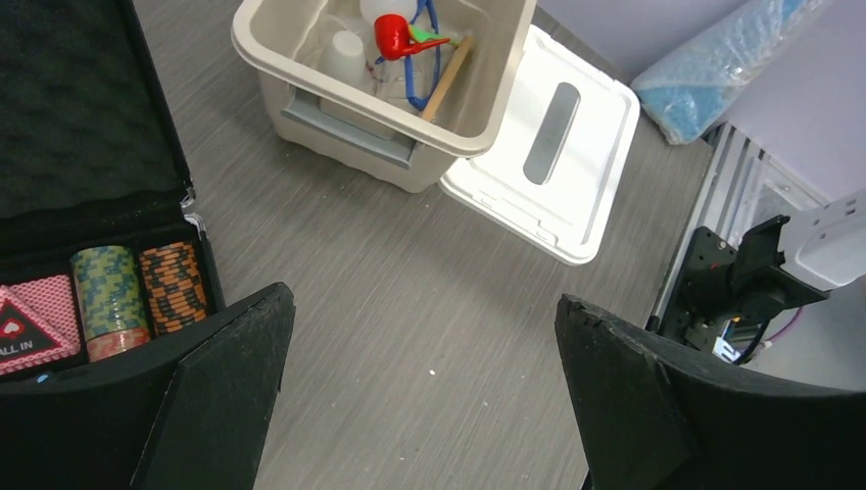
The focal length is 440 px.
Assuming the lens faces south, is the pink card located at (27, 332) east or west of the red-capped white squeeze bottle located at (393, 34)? East
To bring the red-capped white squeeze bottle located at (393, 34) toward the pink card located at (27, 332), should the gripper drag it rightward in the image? No
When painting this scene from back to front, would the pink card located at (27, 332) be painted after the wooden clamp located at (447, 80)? Yes
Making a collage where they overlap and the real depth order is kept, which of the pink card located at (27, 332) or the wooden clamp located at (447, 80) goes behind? The wooden clamp
